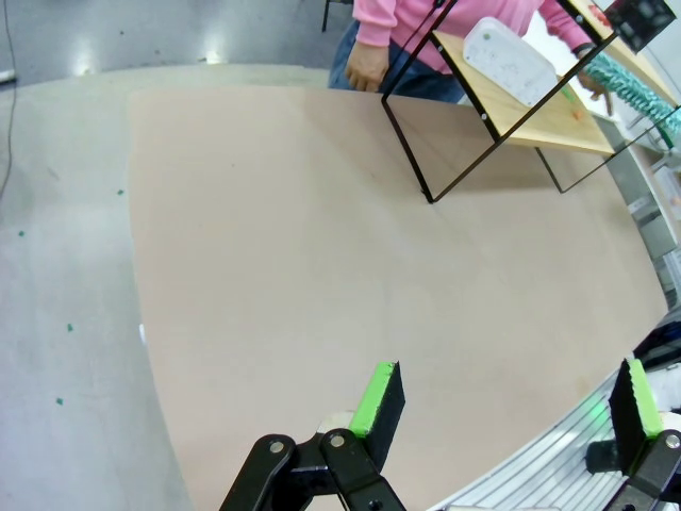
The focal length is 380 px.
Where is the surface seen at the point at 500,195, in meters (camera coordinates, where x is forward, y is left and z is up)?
(0.673, -0.286, 0.150)

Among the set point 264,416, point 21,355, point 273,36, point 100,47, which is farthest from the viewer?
point 273,36

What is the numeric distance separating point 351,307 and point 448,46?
1.137 ft

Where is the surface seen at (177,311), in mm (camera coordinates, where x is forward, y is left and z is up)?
(336, 161, -34)

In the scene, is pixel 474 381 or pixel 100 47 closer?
pixel 474 381

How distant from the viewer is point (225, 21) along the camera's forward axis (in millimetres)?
1607

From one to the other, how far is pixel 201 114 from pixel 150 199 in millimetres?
153

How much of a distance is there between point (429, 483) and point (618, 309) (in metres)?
0.656

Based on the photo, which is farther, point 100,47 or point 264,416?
point 100,47

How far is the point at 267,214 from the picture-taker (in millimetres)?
439

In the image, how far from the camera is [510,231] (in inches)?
25.47

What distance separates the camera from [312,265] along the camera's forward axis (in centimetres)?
44.5

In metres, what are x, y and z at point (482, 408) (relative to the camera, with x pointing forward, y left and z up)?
(0.484, -0.184, -0.182)

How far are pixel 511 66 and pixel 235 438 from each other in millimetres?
499

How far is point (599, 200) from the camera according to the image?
0.835m

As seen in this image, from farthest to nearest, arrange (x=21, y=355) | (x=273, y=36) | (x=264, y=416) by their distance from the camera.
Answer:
(x=273, y=36) → (x=21, y=355) → (x=264, y=416)

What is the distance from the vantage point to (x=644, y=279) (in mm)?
839

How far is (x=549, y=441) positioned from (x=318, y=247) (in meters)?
0.623

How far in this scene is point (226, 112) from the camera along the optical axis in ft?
1.530

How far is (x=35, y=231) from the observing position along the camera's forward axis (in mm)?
879

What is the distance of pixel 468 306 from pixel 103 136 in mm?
1284

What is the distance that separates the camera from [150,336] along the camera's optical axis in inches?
12.34
